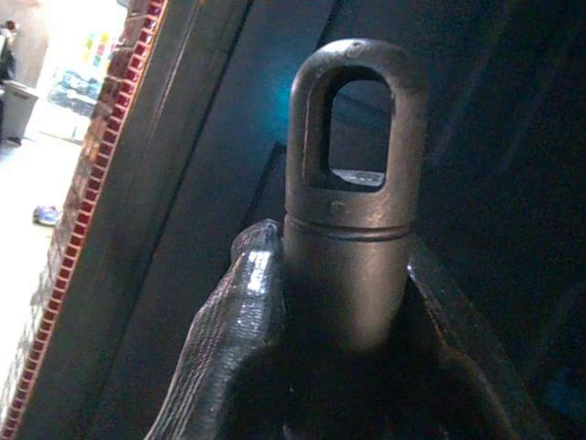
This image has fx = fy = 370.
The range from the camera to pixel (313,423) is 7.0 cm.
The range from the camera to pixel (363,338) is 6.5 cm.
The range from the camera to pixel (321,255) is 6.4 cm.
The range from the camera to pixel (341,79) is 6.6 cm.
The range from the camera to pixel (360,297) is 6.4 cm.
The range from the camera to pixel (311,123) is 6.7 cm.
